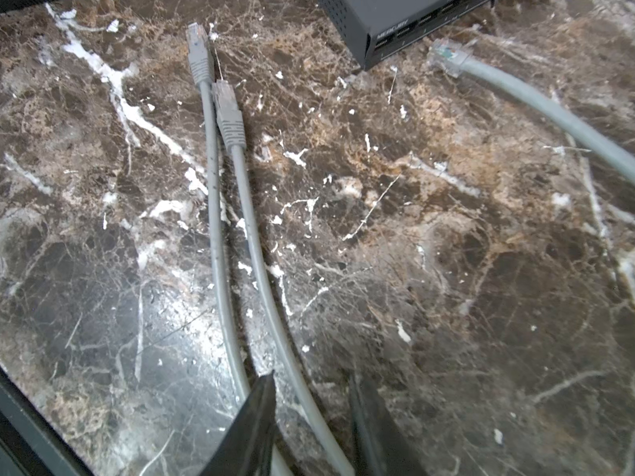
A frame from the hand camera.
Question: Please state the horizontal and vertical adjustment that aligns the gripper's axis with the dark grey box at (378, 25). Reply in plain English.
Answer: You'd go 4 centimetres to the right and 12 centimetres up.

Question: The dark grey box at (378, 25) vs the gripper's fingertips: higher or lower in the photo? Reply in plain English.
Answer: The dark grey box at (378, 25) is higher in the photo.

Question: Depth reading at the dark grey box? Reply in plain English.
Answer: Somewhere near 14 centimetres.

